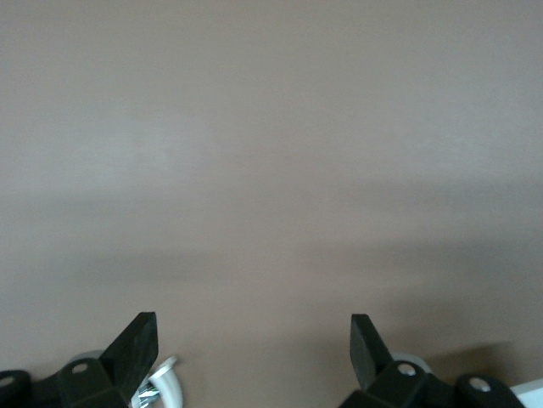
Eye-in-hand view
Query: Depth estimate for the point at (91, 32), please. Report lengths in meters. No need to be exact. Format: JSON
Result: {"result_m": 0.40}
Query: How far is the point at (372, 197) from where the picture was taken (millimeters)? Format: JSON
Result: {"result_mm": 404}
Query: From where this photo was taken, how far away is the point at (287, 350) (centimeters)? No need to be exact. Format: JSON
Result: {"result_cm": 43}
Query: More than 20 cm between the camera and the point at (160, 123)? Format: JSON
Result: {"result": true}
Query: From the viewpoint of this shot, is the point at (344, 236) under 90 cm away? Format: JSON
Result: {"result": true}
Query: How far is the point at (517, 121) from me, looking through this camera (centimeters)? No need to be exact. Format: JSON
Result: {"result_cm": 38}
